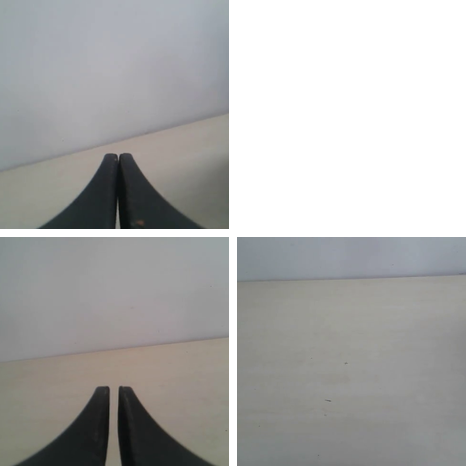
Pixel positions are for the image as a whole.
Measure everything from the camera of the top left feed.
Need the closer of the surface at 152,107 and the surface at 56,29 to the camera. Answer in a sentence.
The surface at 56,29 is closer to the camera.
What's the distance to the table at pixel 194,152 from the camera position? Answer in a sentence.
I'd say 58.1 centimeters.
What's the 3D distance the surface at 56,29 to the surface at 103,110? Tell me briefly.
Around 25.2 centimeters, point to point.
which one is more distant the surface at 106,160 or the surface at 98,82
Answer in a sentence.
The surface at 98,82 is more distant.
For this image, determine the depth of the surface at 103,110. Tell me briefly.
Close to 69.2 centimeters.
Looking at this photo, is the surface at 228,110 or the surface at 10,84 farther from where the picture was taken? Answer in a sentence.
The surface at 228,110 is further.
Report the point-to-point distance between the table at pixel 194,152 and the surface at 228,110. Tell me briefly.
approx 25.0 centimeters
